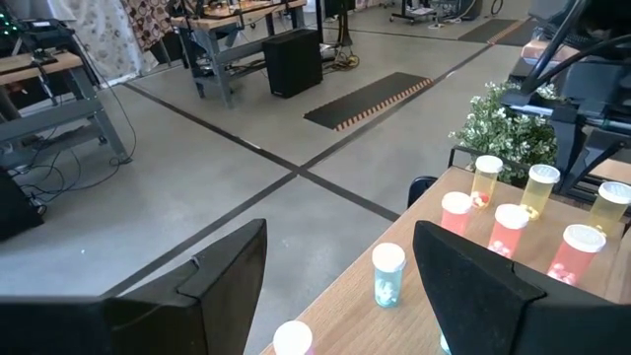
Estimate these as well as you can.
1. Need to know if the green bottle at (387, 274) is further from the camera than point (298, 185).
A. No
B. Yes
A. No
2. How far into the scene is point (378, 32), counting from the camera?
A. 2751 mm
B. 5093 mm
B. 5093 mm
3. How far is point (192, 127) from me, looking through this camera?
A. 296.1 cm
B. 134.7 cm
A. 296.1 cm
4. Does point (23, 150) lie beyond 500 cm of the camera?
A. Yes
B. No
B. No
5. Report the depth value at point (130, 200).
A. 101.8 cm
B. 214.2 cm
B. 214.2 cm
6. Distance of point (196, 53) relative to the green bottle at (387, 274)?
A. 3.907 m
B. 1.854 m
A. 3.907 m
